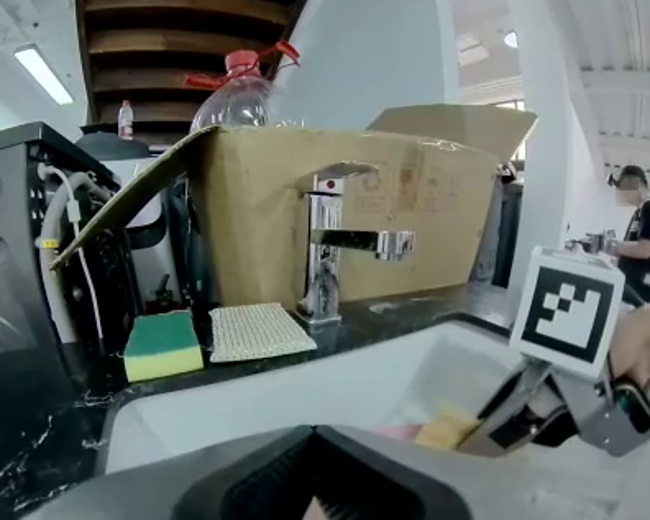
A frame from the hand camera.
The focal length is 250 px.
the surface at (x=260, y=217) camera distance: 0.288 meters.
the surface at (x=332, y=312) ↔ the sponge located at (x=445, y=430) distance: 0.176 meters.
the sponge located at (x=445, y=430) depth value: 0.191 meters.
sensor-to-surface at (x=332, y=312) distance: 0.291 meters.
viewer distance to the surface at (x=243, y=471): 0.052 meters.
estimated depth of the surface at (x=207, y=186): 0.310 meters.
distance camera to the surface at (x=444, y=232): 0.444 meters.
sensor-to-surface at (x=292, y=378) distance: 0.224 meters.
